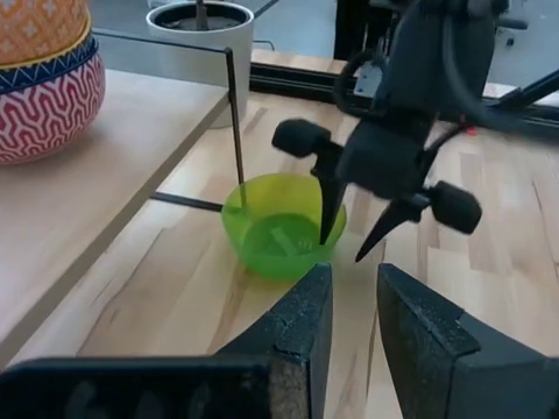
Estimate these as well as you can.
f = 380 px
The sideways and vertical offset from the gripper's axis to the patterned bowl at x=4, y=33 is 156 mm to the left and 75 mm up.
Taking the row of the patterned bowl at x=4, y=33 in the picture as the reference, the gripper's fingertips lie below it.
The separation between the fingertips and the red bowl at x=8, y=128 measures 201 mm.
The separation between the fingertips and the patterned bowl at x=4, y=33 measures 196 mm.
